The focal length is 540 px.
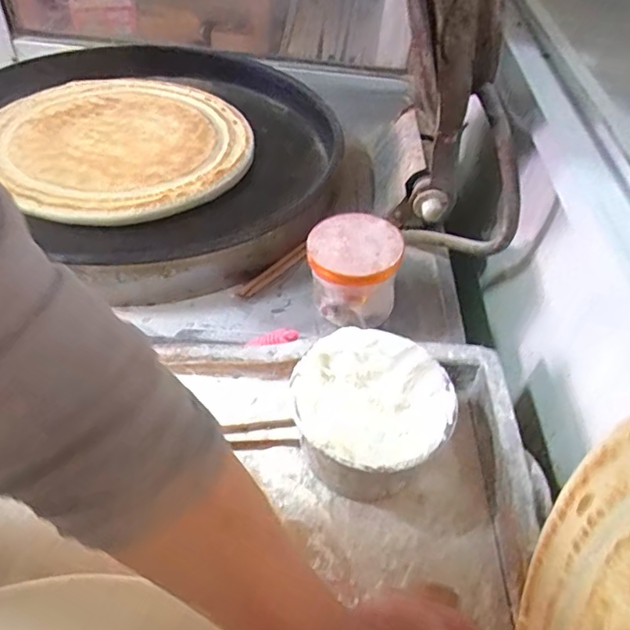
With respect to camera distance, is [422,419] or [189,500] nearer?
[189,500]

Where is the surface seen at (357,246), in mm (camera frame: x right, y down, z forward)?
(42, -68, 536)

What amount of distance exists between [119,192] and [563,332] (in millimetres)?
537

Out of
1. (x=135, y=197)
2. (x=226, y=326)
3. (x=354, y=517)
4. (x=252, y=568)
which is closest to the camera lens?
(x=252, y=568)

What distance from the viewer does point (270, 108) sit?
34.51 inches

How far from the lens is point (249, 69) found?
0.86 m

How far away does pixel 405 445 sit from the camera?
1.410ft

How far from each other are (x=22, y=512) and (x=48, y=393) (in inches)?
10.05

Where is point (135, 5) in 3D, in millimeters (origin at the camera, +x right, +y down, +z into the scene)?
(-760, -1311, 2277)

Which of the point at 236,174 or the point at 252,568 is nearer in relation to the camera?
the point at 252,568

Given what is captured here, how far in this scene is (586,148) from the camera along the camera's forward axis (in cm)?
41.8

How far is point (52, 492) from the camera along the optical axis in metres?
0.27

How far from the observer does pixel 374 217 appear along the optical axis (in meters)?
0.56

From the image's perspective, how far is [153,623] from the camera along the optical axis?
372 millimetres

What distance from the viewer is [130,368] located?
0.849 ft

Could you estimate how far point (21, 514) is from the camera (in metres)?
0.43

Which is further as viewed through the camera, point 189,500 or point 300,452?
point 300,452

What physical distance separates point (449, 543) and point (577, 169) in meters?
0.31

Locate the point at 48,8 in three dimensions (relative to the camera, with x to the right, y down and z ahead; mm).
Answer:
(-475, -546, 958)

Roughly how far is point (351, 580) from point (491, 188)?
2.064 feet

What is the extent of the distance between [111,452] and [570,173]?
0.39 m

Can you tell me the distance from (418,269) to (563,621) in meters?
0.43

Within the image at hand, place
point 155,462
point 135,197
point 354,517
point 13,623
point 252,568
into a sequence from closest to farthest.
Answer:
1. point 155,462
2. point 252,568
3. point 13,623
4. point 354,517
5. point 135,197
